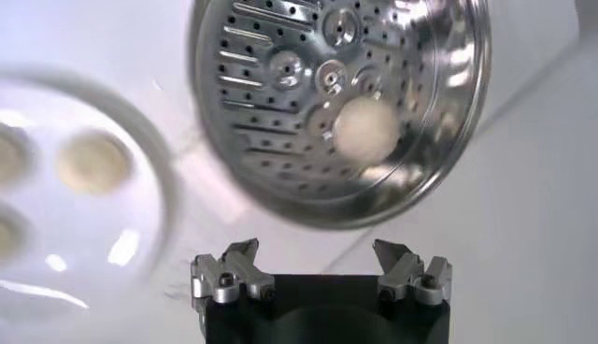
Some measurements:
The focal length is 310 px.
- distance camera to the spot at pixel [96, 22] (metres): 0.382
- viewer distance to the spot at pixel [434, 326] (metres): 0.131
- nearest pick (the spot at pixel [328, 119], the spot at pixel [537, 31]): spot at pixel [328, 119]
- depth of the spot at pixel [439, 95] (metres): 0.369
